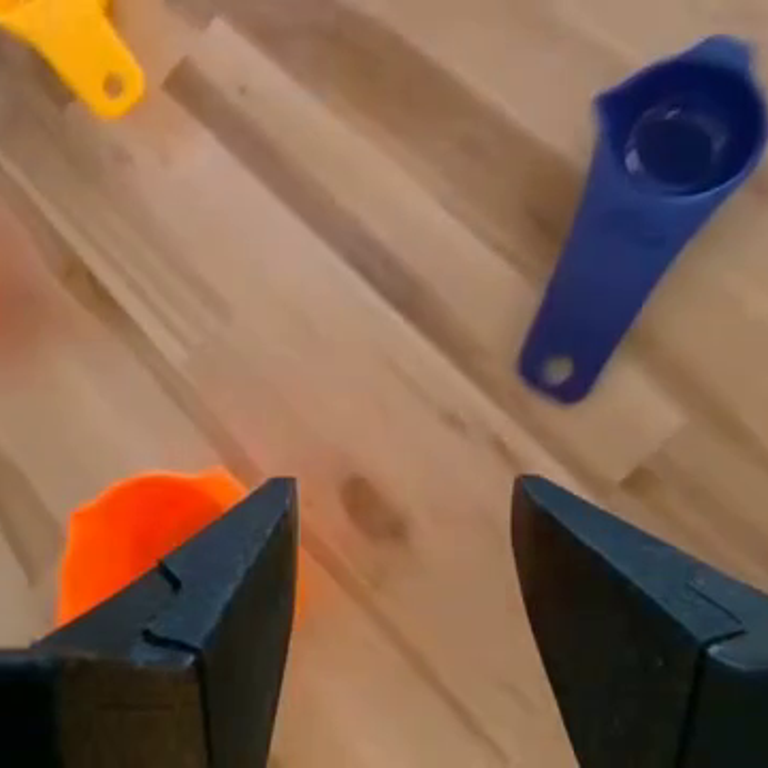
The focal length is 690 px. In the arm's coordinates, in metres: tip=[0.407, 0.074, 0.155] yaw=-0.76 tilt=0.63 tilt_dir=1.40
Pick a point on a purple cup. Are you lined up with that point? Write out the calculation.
Purple cup: at (656, 173)
Going straight down, the gripper lands at: (541, 496)
Error right in the image ≈ 0.047 m
Error up in the image ≈ 0.116 m
Image right, in the arm's axes = (cos(yaw), sin(yaw)) = (cos(-0.76), sin(-0.76)) = (0.725, -0.689)
Image up, in the arm's axes = (-sin(yaw), cos(yaw)) = (0.689, 0.725)
Move = error right × image right + error up × image up = 0.047 × (0.725, -0.689) + 0.116 × (0.689, 0.725) = (0.114, 0.052) m
New position = tip + move = (0.407, 0.074) + (0.114, 0.052) = (0.521, 0.126) m
Length of the move = √(0.114² + 0.052²) = 0.125 m
Lined up (within 0.02 m)? 0.125 ≥ 0.02, so no
